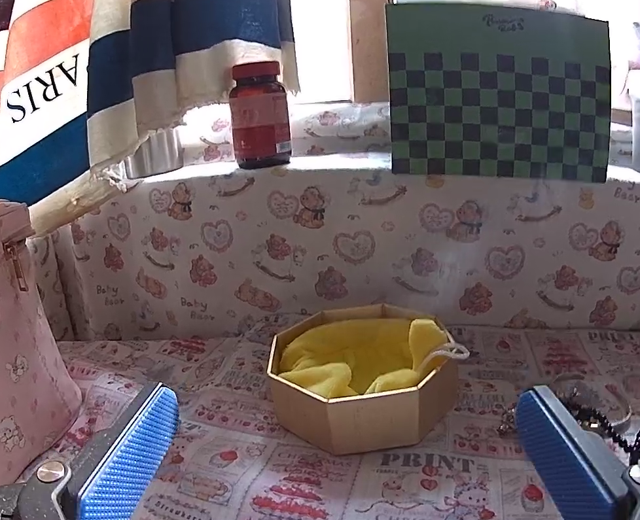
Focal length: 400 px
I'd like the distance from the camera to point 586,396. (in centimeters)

23.0 cm

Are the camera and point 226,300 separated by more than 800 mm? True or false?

false

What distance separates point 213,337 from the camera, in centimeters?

42.7 cm

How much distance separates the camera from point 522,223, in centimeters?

30.5 cm

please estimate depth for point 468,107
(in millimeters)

261 mm

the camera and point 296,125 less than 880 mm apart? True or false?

true

